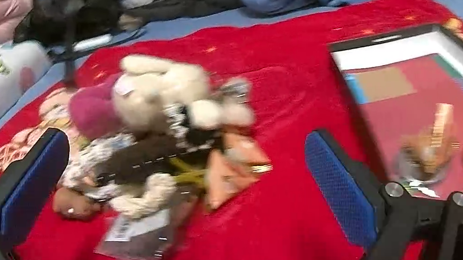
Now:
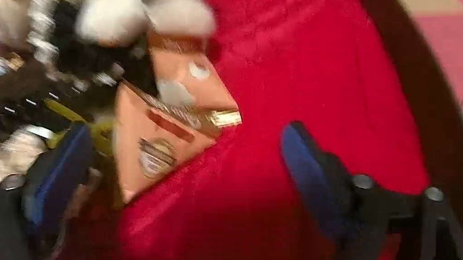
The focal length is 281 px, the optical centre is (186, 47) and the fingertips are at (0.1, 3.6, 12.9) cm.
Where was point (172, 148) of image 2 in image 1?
[237, 182]
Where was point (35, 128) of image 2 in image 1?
[162, 172]
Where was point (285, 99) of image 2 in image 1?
[294, 157]
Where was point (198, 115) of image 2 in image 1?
[247, 166]
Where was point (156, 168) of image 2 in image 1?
[230, 191]
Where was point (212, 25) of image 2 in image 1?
[252, 119]
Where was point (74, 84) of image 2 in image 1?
[188, 149]
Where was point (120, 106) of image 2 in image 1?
[211, 160]
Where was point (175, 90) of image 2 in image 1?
[236, 153]
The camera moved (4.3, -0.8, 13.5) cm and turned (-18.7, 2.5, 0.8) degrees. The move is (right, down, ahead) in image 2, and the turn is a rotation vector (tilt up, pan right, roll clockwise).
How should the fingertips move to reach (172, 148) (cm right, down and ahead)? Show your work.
Match in image 1: (237, 182)
Lens distortion: too large to triangulate
Estimated depth: about 12.8 cm
Right of the camera: about -0.6 cm
Down from the camera: about 4.8 cm
From the fingertips = (right, down, depth) - fingertips = (-0.6, 4.8, 12.8) - (0.1, 3.6, 12.9) = (-0.7, 1.2, -0.1) cm
Between the fingers? maybe
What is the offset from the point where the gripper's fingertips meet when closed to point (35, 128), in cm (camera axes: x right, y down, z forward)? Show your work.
Match in image 1: (162, 172)
Lens distortion: too large to triangulate
Estimated depth: about 11.9 cm
Right of the camera: about -7.4 cm
Down from the camera: about 4.0 cm
From the fingertips = (right, down, depth) - fingertips = (-7.4, 4.0, 11.9) - (0.1, 3.6, 12.9) = (-7.5, 0.4, -1.0) cm
Between the fingers? no
